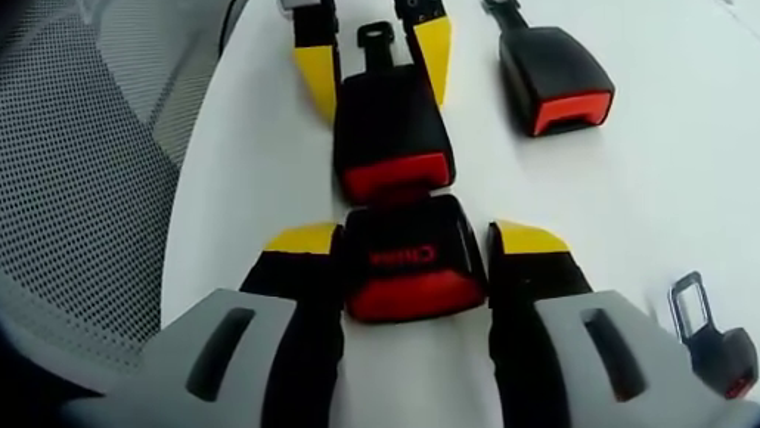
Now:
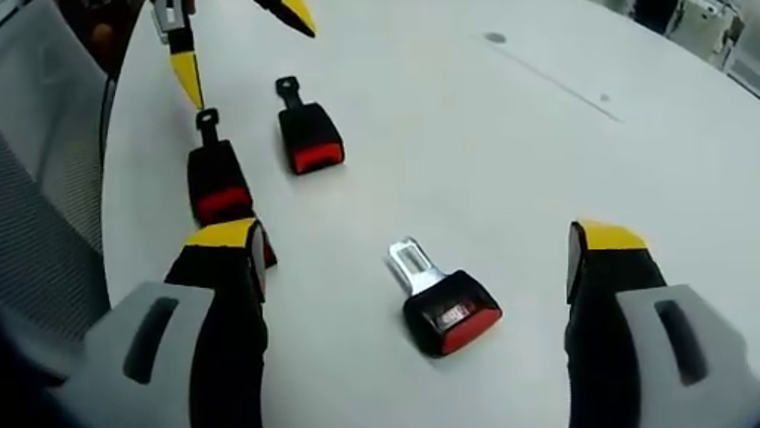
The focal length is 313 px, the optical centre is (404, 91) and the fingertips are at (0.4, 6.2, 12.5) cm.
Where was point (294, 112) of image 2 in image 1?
[523, 38]
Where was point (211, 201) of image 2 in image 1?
[369, 171]
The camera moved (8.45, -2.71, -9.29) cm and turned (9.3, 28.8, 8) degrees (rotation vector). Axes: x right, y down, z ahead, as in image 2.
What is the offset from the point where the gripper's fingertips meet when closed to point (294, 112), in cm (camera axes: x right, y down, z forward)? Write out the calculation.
Match in image 1: (523, 38)
Lens distortion: too large to triangulate
Estimated depth ≈ 29.4 cm
Right of the camera ≈ -10.8 cm
Down from the camera ≈ 2.1 cm
From the fingertips = (right, down, depth) - fingertips = (-10.8, 2.1, 29.4) - (0.4, 6.2, 12.5) = (-11.2, -4.1, 16.9) cm
Between the fingers? no
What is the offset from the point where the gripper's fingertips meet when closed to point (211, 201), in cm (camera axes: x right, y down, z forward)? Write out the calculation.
Match in image 1: (369, 171)
Lens distortion: too large to triangulate
Estimated depth ≈ 19.6 cm
Right of the camera ≈ -14.7 cm
Down from the camera ≈ 8.4 cm
From the fingertips = (right, down, depth) - fingertips = (-14.7, 8.4, 19.6) - (0.4, 6.2, 12.5) = (-15.1, 2.2, 7.1) cm
Between the fingers? no
